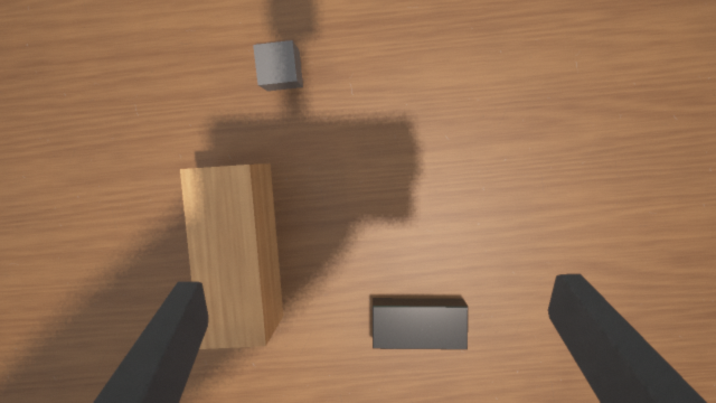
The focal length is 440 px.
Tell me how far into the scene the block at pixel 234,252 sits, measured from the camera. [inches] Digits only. 12.7
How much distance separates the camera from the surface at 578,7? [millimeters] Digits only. 356
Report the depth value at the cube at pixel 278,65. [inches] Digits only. 13.4
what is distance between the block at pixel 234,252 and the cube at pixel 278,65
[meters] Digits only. 0.145
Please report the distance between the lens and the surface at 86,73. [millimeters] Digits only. 376
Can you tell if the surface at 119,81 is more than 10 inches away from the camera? Yes
